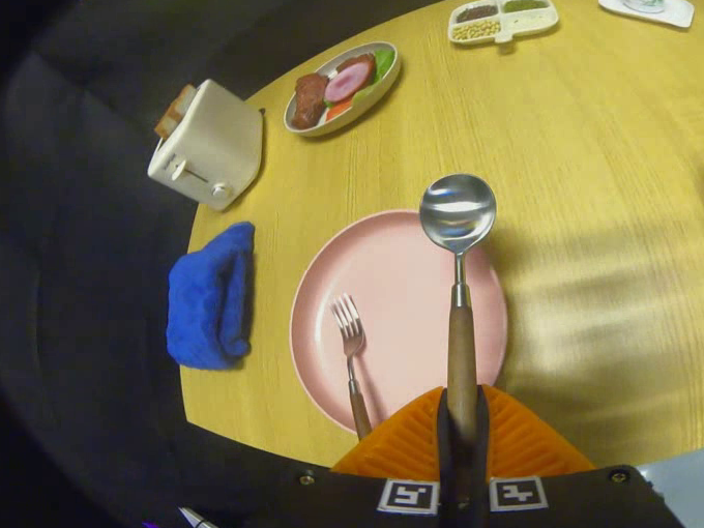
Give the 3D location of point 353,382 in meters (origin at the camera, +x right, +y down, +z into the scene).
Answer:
(-0.004, 0.108, 0.261)

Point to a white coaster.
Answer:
(672, 13)

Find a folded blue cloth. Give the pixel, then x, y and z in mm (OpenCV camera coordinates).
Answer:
(211, 296), at (-155, 39, 346)

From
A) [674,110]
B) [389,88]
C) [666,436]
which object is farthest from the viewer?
[389,88]

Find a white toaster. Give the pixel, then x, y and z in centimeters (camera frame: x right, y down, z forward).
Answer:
(209,145), at (-21.1, -17.8, 41.8)

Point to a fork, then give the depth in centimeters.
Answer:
(351, 339), 28.0 centimeters

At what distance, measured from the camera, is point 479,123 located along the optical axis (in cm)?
28.7

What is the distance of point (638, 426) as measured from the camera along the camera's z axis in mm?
131

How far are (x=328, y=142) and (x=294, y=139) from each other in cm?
9.0

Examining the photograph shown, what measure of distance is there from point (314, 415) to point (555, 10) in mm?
633

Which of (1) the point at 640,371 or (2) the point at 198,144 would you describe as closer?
(1) the point at 640,371

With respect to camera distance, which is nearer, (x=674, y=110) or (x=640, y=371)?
(x=640, y=371)

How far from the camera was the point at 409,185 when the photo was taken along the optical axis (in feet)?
1.009

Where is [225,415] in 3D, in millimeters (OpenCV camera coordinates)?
(-179, 211, 372)

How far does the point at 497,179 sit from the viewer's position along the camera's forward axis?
25.4cm

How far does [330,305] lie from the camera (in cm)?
30.4

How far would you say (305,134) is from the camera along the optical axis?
1.370 feet

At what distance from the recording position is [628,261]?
170 mm

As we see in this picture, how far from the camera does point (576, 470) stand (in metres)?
0.062

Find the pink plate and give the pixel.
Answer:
[405,271]

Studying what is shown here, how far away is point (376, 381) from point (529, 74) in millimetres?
382

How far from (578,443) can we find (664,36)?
515mm

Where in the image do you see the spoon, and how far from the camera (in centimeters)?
(458, 214), 16.4 centimeters
